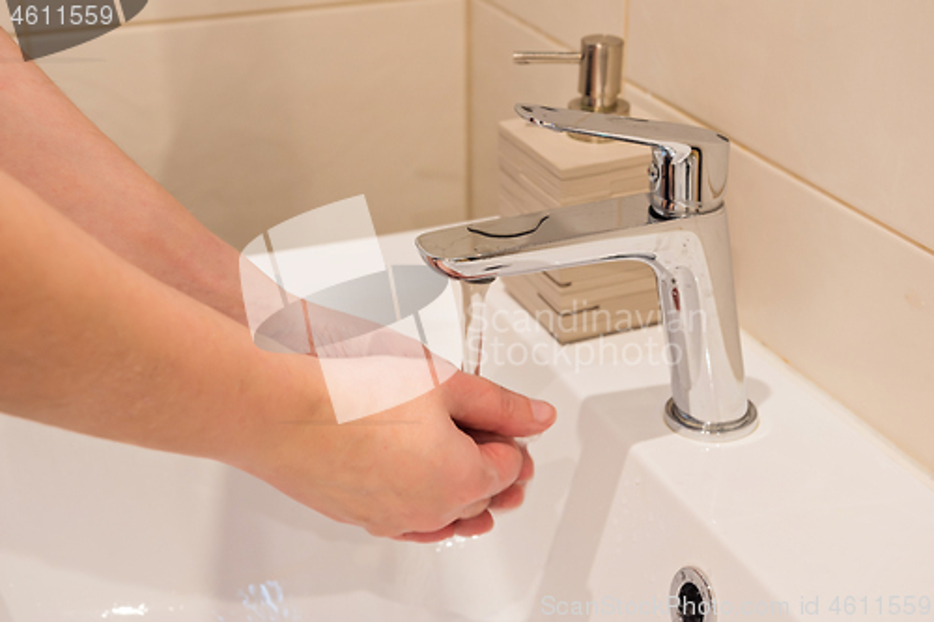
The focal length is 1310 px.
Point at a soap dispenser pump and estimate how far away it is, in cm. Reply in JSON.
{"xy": [591, 73], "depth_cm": 72.1}
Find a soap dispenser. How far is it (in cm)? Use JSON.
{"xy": [578, 183], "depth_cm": 70.3}
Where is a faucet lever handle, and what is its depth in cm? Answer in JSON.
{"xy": [671, 155], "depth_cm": 59.7}
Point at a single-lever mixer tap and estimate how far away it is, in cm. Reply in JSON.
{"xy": [649, 240], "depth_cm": 61.0}
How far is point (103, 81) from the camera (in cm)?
94.3
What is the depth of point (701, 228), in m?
0.61
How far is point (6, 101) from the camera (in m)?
0.66
